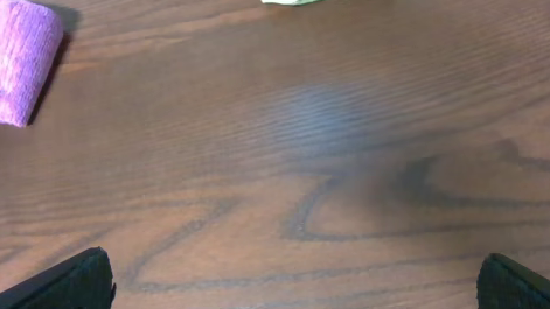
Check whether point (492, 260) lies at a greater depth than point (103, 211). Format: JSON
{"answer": false}

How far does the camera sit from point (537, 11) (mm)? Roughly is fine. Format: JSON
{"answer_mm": 310}

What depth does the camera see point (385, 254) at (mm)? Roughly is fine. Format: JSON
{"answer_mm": 268}

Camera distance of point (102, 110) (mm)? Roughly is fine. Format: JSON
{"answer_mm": 374}

